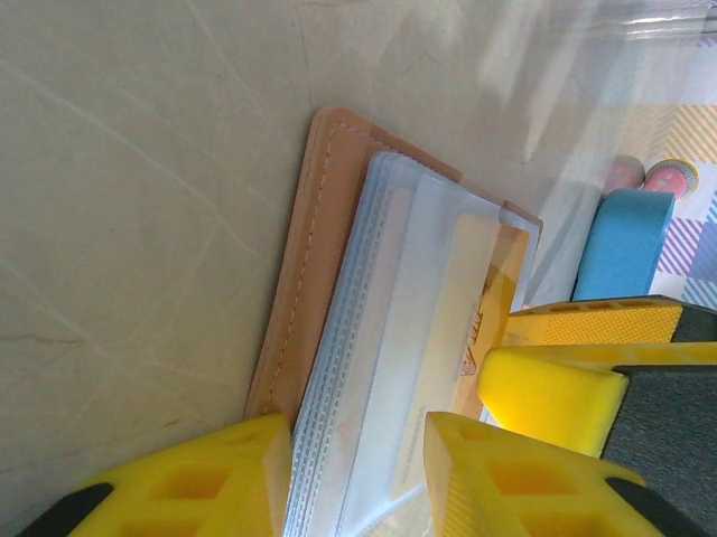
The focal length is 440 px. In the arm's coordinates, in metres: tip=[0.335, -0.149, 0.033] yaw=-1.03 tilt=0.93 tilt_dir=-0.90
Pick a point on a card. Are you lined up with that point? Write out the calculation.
Card: pixel (506, 274)
Going straight down, the gripper lands at: (338, 427)
Offset right in the picture ~ 0.091 m
Offset up in the picture ~ 0.008 m
Picture right, in the arm's axes = (cos(yaw), sin(yaw)) = (cos(-1.03), sin(-1.03)) = (0.515, -0.857)
Picture up, in the arm's axes = (-sin(yaw), cos(yaw)) = (0.857, 0.515)
Move = offset right * picture right + offset up * picture up = 0.091 * (0.515, -0.857) + 0.008 * (0.857, 0.515) = (0.054, -0.074) m
Goal = tip + move = (0.335, -0.149) + (0.054, -0.074) = (0.389, -0.223) m
Distance to move = sqrt(0.054**2 + (-0.074)**2) = 0.092 m
Lined up (within 0.02 m)? 0.092 >= 0.02, so no
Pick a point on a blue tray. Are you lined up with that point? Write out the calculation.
Blue tray: pixel (623, 246)
Going straight down, the gripper lands at: (338, 427)
Offset right in the picture ~ 0.291 m
Offset up in the picture ~ -0.028 m, after correcting for the viewing angle (in raw pixels, the point is above the landing spot)
Picture right, in the arm's axes = (cos(yaw), sin(yaw)) = (cos(-1.03), sin(-1.03)) = (0.515, -0.857)
Picture up, in the arm's axes = (-sin(yaw), cos(yaw)) = (0.857, 0.515)
Move = offset right * picture right + offset up * picture up = 0.291 * (0.515, -0.857) + (-0.028) * (0.857, 0.515) = (0.126, -0.264) m
Goal = tip + move = (0.335, -0.149) + (0.126, -0.264) = (0.461, -0.413) m
Distance to move = sqrt(0.126**2 + (-0.264)**2) = 0.293 m
Lined up (within 0.02 m)? 0.293 >= 0.02, so no
